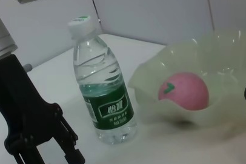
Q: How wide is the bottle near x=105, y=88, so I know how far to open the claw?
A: 0.058 metres
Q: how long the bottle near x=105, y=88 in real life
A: 0.180 metres
